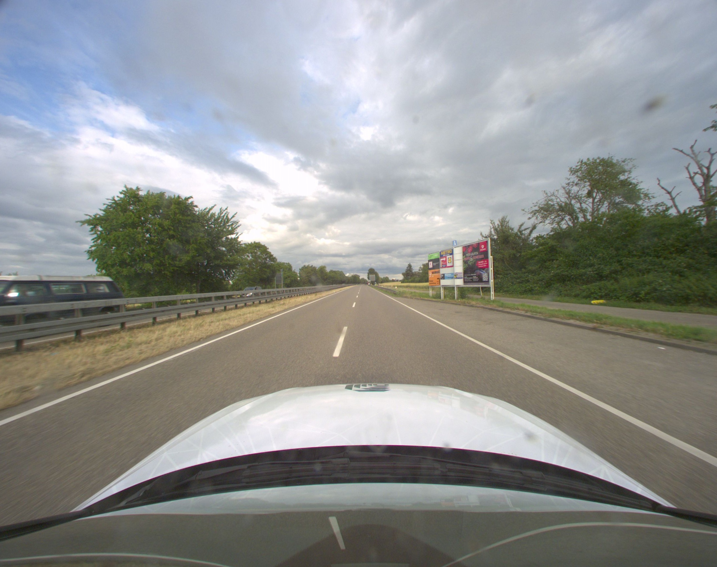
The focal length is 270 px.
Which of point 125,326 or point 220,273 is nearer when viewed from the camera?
point 125,326

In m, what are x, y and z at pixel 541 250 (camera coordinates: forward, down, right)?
(23.03, -2.66, 15.30)

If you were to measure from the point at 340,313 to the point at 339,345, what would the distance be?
7.31 metres

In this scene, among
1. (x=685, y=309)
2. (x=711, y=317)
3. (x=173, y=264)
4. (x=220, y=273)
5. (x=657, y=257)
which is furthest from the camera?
(x=220, y=273)

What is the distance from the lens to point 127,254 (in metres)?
22.5

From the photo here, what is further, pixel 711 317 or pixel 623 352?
pixel 711 317

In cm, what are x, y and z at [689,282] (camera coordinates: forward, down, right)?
(1053, 4, 1280)

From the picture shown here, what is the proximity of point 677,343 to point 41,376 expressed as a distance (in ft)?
39.0

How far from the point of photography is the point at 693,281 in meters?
10.5

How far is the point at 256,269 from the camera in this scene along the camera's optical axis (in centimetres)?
5185

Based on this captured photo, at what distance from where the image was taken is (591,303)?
13648 mm

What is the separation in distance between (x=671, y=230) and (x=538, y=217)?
14.5 meters

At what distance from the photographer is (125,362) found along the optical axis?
5.32 m

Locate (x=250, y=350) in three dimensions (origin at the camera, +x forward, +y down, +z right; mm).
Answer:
(6385, 1597, -2695)

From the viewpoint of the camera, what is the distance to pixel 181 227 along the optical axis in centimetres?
2699

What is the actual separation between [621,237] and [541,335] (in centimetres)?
1893

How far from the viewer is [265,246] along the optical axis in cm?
5190

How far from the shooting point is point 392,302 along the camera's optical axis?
20822 mm

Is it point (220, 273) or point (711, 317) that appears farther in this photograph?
point (220, 273)

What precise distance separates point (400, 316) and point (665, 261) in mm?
13002

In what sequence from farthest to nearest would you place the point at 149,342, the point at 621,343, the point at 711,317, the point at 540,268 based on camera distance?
the point at 540,268, the point at 711,317, the point at 149,342, the point at 621,343

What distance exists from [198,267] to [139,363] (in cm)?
2856

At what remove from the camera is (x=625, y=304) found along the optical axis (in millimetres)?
11895
